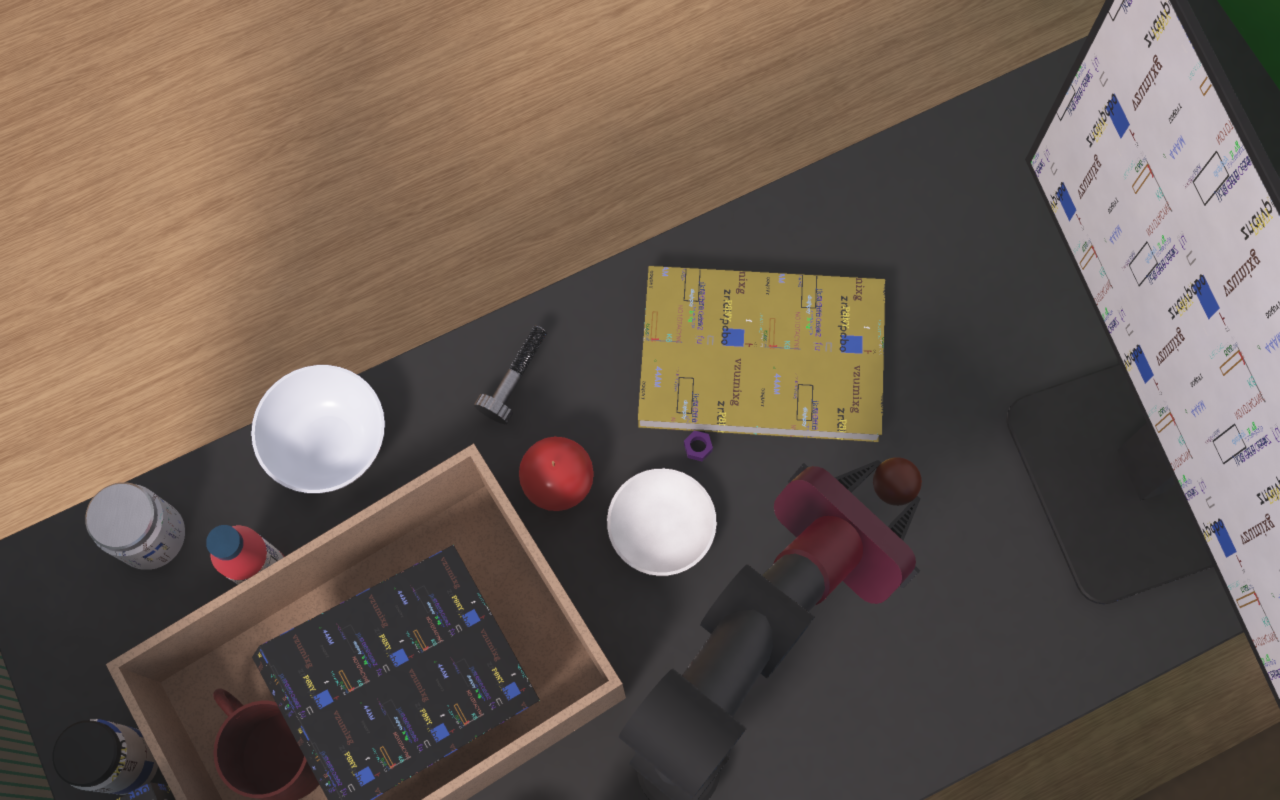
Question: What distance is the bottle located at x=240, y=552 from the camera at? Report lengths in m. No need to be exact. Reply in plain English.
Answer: Roughly 1.4m from the viewpoint.

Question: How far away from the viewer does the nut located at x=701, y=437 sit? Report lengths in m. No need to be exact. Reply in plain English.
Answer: 1.5m, roughly.

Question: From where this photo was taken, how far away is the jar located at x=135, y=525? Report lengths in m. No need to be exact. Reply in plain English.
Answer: 1.4m.

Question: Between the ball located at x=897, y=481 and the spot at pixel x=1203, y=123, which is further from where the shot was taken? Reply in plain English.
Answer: The ball located at x=897, y=481 lies farther out.

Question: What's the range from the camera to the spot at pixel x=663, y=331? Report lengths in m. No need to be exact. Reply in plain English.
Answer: It's roughly 1.5m from the lens.

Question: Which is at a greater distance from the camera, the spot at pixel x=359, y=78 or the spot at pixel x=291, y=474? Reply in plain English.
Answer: It's the spot at pixel x=359, y=78.

